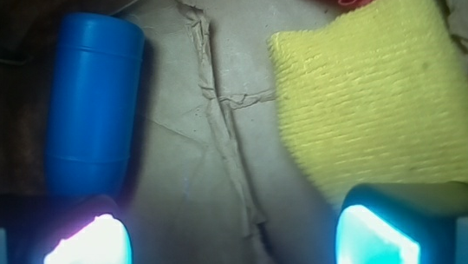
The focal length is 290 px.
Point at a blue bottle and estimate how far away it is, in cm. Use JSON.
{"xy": [100, 47], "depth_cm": 11.8}
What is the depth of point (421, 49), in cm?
7.9
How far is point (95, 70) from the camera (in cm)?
11.8
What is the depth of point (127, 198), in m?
0.141
